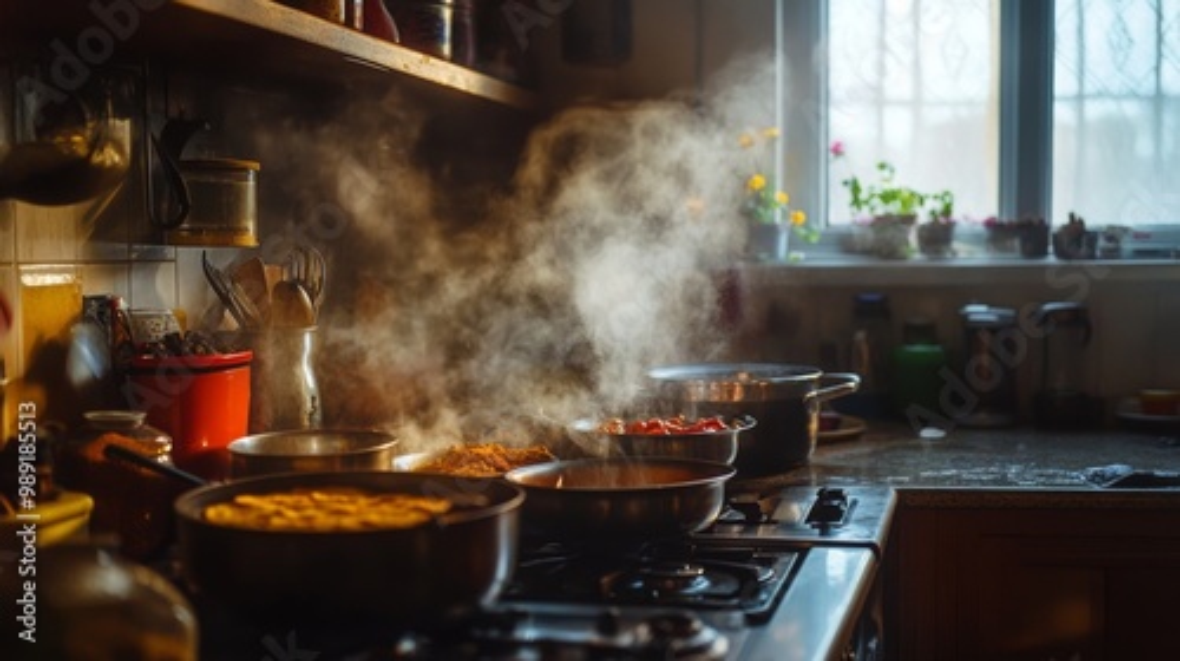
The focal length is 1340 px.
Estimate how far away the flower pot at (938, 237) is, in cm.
327.5
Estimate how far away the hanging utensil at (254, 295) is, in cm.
223.8
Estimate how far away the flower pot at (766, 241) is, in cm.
323.8
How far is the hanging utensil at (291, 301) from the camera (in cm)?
213.9
